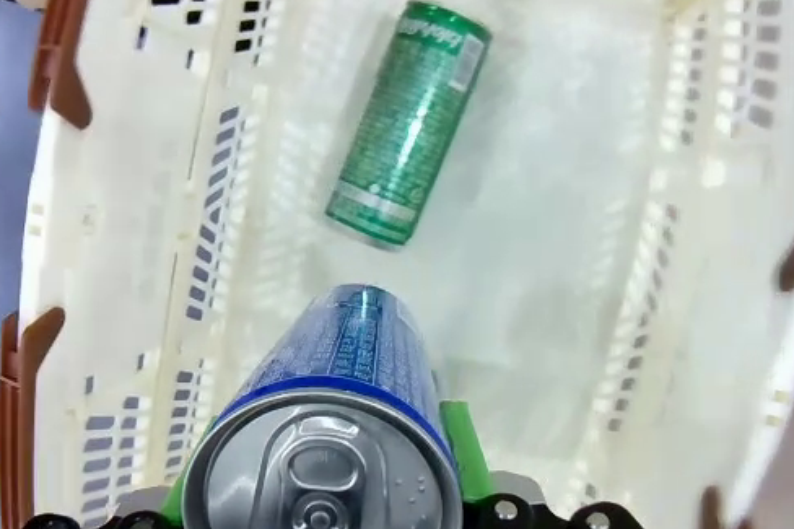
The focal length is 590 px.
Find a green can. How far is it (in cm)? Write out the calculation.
Location: (409, 121)
Edges: (366, 236), (453, 9)
Apparent span = sqrt((453 - 366)**2 + (236 - 9)**2) = 243 px
Actual span ~ 12.8 cm
Distance from the camera = focal length * actual span / apparent span = 590 * 12.8 / 243 = 31.1 cm
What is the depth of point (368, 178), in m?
0.301
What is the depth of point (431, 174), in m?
0.306
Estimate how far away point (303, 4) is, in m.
0.343
